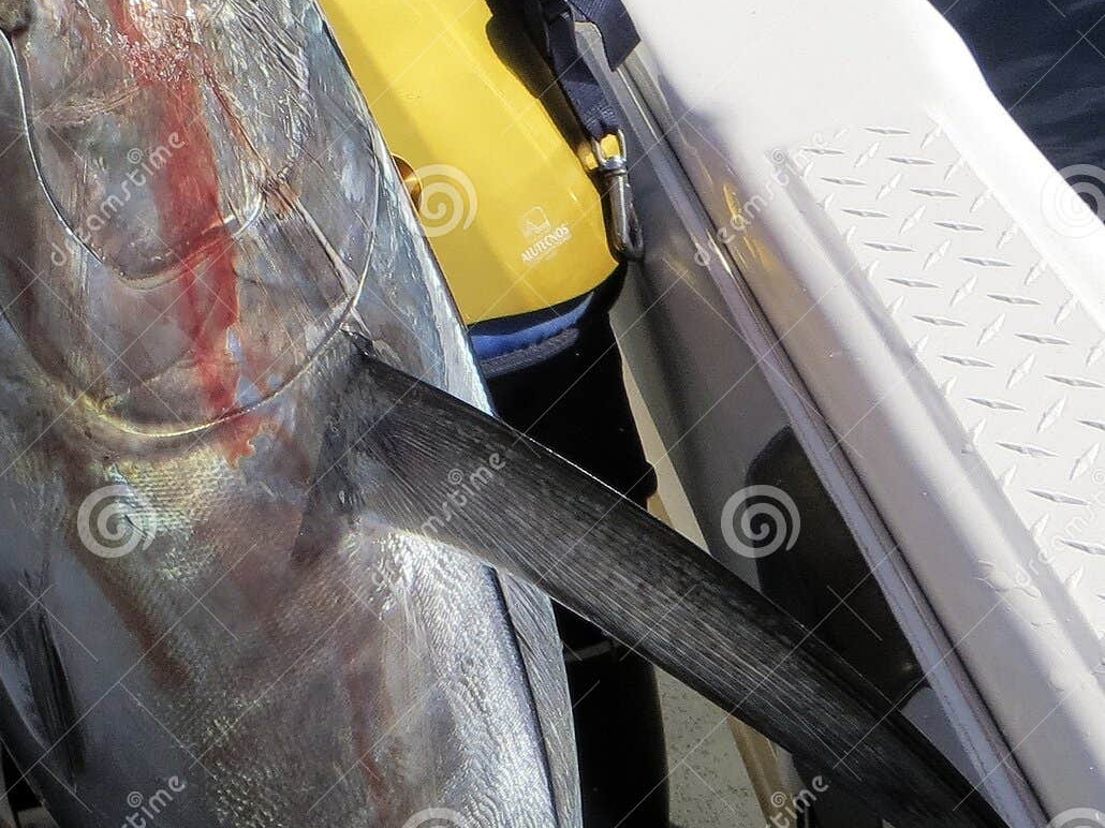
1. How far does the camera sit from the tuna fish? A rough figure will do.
about 726 mm
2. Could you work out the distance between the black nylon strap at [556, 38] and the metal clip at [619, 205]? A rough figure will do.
about 102 mm
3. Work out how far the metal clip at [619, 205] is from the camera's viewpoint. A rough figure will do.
about 1120 mm
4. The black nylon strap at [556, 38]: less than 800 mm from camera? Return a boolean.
false
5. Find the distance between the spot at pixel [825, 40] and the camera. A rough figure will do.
about 1074 mm
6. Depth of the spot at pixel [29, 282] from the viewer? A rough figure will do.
about 686 mm
